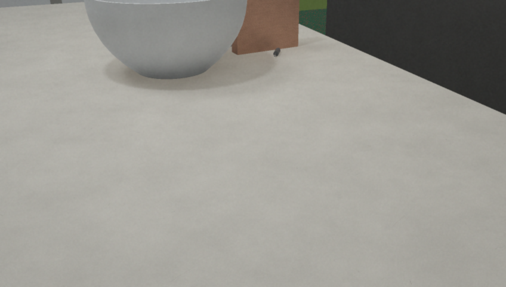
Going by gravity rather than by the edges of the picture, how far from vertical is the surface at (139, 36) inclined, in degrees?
17 deg.

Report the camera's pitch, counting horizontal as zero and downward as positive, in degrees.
25 deg.

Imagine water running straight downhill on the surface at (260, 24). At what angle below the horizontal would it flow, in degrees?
90 deg.

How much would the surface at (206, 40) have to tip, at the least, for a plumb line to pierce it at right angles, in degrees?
65 deg.

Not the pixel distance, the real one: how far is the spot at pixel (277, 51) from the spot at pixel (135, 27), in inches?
11.3 inches.

